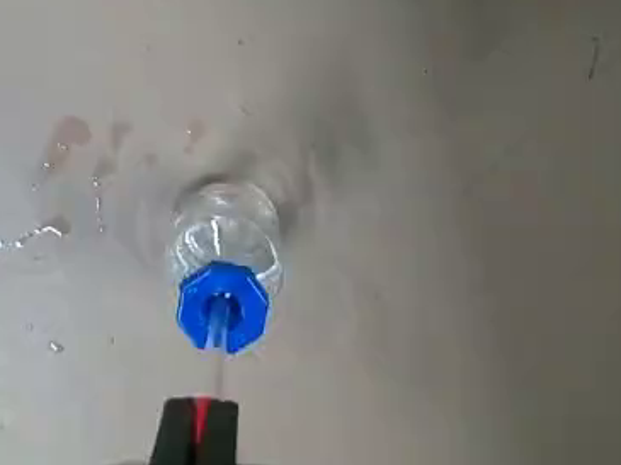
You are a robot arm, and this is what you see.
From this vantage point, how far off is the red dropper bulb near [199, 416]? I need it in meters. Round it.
roughly 0.14 m
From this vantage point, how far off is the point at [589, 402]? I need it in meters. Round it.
roughly 0.41 m
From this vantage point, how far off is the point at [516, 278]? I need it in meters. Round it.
roughly 0.38 m
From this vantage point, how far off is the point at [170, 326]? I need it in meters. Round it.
roughly 0.37 m
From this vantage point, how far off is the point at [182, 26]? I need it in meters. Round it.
roughly 0.32 m
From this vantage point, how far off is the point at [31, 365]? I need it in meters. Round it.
roughly 0.37 m
